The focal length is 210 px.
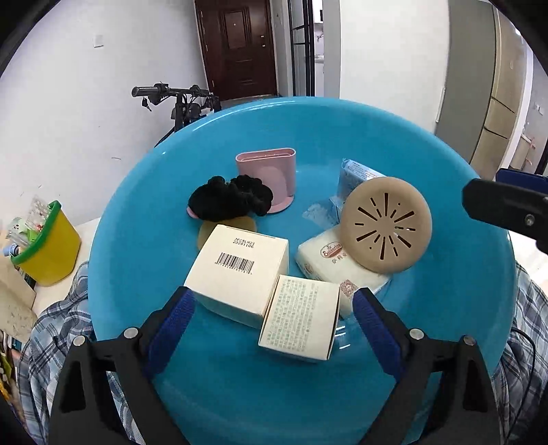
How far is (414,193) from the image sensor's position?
138 mm

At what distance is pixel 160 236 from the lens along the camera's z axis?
6.76 inches

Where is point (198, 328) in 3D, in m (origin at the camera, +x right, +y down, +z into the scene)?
(-0.060, 0.078, 0.148)

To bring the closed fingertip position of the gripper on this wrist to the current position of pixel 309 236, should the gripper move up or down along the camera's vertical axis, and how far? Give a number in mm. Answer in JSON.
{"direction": "up", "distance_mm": 29}

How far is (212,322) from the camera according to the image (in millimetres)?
158

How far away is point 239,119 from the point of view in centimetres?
23.6

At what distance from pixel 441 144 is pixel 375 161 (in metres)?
0.09

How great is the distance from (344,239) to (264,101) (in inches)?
8.29

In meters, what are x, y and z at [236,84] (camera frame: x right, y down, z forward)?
(-0.655, -2.552, 2.973)

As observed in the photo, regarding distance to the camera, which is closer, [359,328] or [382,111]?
[359,328]

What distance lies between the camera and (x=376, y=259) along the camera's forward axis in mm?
157

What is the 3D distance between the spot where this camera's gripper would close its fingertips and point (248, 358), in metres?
0.06

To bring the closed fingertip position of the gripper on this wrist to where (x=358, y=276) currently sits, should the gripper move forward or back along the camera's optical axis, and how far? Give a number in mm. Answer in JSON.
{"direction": "forward", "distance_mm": 28}

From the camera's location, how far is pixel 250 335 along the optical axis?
0.502ft

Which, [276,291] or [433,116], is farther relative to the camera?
[433,116]

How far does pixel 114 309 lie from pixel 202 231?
0.14 m

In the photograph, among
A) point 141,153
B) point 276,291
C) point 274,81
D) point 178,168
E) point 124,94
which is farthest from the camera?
point 274,81

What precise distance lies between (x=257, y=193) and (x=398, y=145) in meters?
0.18

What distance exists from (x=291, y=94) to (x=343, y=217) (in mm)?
3075

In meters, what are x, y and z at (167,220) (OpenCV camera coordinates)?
(-0.103, -0.010, 0.187)

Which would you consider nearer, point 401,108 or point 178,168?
point 178,168

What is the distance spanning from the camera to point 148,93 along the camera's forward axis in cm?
48.2

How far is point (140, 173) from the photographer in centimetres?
16.6

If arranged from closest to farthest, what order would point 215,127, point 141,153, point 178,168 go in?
point 178,168, point 215,127, point 141,153

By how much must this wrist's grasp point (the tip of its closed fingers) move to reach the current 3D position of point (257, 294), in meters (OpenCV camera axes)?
(-0.010, 0.003, -0.007)

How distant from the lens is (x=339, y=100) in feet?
0.78

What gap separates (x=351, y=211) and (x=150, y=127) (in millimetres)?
1496
